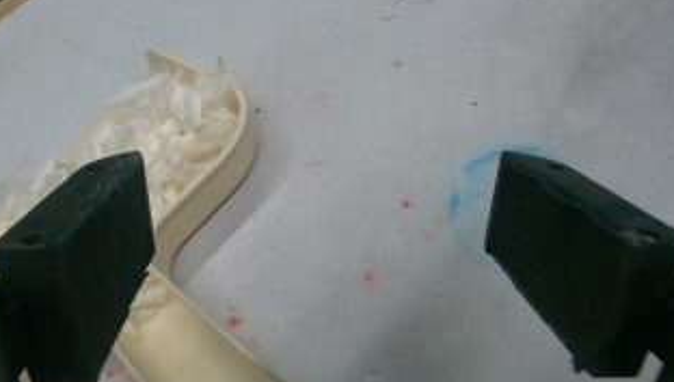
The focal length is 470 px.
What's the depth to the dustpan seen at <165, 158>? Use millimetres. About 172mm.
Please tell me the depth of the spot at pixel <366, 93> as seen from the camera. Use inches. About 7.7in.
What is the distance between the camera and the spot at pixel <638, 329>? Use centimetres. About 7.5cm.
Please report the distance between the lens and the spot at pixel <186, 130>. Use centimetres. About 17.7cm.
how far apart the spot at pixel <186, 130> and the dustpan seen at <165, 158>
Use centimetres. About 1.4cm.
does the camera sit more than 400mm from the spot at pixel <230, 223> No.
